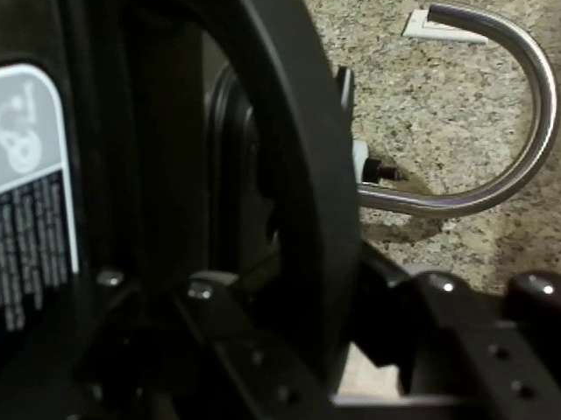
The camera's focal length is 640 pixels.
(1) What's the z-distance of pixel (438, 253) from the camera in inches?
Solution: 26.9
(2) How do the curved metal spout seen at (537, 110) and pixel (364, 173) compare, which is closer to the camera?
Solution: curved metal spout seen at (537, 110)
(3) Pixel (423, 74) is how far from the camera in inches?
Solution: 35.0
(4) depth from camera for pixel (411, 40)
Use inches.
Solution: 37.2
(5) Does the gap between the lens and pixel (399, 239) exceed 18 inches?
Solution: yes
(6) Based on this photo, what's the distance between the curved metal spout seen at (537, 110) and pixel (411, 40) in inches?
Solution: 14.1
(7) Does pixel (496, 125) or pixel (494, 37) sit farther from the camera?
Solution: pixel (496, 125)
